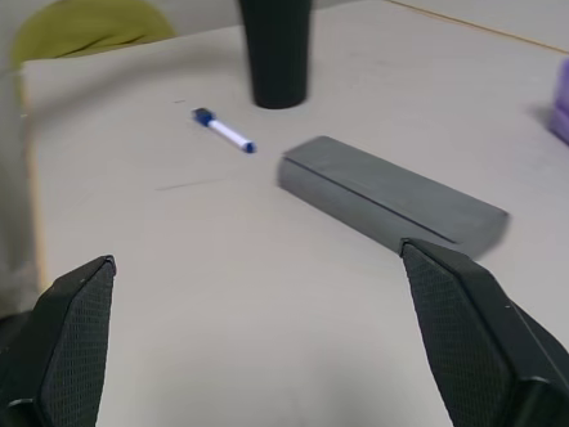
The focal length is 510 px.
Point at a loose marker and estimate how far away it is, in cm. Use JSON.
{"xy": [223, 134], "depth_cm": 48.8}
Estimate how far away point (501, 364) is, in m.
0.08
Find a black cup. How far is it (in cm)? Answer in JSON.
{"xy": [281, 39], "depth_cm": 48.2}
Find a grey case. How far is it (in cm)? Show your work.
Pixel: (391, 197)
Edges: (281, 160), (491, 248)
Apparent span = sqrt((491 - 281)**2 + (248 - 160)**2) = 228 px
True span ~ 15.8 cm
Depth = focal length * true span / apparent span = 510 * 15.8 / 228 = 35.3 cm
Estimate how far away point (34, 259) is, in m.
1.31
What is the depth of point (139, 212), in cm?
39.7
